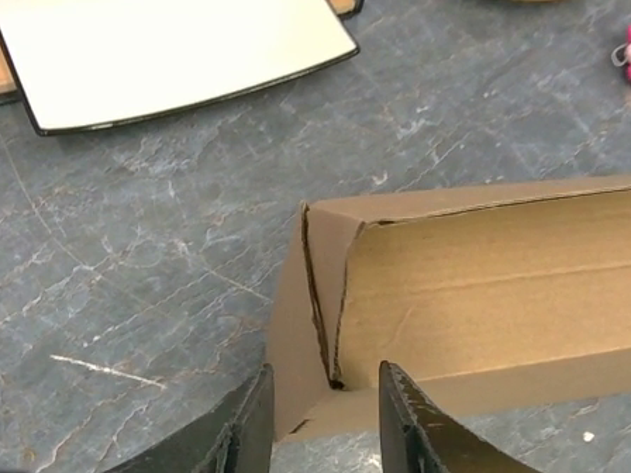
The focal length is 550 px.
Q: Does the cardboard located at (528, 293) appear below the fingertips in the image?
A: No
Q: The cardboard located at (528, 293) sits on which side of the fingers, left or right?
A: Right
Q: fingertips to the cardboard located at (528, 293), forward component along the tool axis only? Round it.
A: Around 5 centimeters
